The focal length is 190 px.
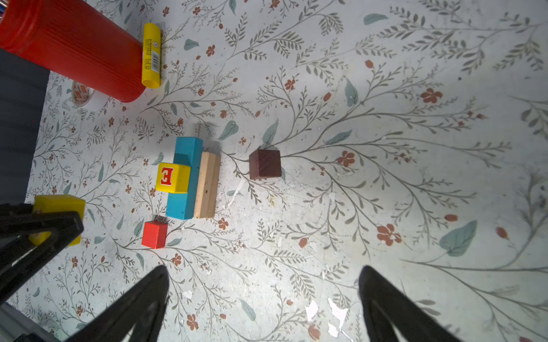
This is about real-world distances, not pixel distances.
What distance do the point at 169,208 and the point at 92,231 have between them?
0.780ft

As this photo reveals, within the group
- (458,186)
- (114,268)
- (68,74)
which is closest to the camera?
(458,186)

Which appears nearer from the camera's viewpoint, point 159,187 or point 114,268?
point 159,187

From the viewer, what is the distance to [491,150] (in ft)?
0.517

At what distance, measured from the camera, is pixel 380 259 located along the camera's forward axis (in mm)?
177

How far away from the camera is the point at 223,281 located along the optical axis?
235 millimetres

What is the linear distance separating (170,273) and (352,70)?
1.087 ft

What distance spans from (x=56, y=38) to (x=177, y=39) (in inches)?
5.85

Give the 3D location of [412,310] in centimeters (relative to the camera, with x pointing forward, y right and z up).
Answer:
(6.7, 5.1, -4.7)

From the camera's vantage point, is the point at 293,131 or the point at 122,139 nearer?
the point at 293,131

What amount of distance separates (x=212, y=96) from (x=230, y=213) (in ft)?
0.515

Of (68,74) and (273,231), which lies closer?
(273,231)

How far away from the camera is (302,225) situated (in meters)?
0.207

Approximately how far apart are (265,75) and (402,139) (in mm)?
168

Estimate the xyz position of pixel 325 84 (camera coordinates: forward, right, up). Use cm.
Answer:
(21.6, 6.9, 8.7)

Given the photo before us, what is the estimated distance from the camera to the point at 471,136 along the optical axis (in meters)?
0.163

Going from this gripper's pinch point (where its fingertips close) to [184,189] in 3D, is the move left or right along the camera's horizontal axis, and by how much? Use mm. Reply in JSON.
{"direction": "left", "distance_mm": 87}

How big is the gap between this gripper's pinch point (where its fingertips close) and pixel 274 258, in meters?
0.130

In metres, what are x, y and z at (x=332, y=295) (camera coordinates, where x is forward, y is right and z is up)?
(0.188, 0.067, -0.118)

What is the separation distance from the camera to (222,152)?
0.259 m

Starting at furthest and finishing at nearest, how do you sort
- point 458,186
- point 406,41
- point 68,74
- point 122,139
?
point 122,139 > point 68,74 > point 406,41 > point 458,186

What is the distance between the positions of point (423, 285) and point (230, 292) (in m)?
0.194

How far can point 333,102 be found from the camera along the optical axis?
21.1 cm

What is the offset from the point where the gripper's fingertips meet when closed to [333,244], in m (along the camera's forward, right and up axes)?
(0.099, 0.071, -0.022)

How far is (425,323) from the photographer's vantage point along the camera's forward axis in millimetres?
62

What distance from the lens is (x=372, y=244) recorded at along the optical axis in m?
0.181

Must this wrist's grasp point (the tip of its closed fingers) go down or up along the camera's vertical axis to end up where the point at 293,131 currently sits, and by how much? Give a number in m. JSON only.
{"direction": "up", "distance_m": 0.089}
